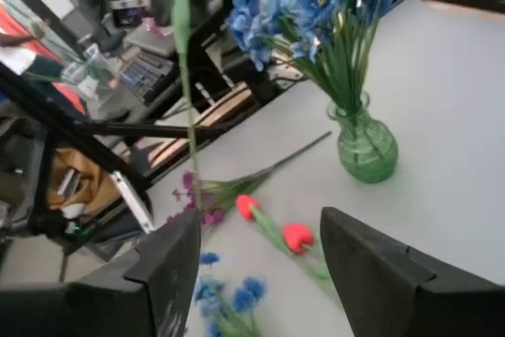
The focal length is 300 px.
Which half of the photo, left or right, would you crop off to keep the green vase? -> left
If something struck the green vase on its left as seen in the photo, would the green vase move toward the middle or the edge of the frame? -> the edge
